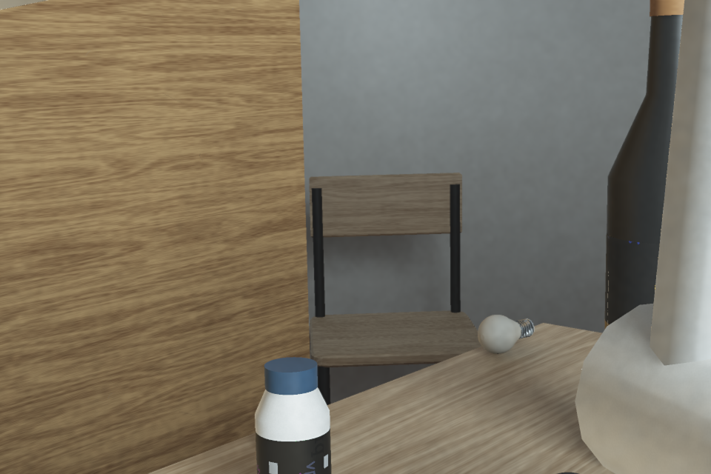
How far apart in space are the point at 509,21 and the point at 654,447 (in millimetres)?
3084

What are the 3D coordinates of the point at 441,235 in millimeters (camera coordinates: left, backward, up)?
(-289, -3453, 4)

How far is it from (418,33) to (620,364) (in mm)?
3008

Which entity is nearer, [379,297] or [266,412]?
[266,412]

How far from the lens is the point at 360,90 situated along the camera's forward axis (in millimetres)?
3358

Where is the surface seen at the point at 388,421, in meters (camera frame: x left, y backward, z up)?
(-0.024, -0.755, -0.136)

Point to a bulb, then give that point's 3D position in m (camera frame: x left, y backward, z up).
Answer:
(503, 332), at (-0.130, -0.905, -0.084)

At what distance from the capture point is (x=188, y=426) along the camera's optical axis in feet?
3.729

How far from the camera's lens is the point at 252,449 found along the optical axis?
27.78 inches

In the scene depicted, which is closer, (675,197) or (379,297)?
(675,197)

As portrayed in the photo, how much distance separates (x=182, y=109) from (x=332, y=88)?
2.293 m

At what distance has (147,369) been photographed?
1086 millimetres

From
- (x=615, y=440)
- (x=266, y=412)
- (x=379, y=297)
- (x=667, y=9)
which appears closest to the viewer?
(x=615, y=440)

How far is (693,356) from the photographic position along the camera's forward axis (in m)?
0.385

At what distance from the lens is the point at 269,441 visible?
572 mm

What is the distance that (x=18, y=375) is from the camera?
3.189 ft

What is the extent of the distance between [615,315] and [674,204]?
0.258m

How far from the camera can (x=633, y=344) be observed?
1.370ft
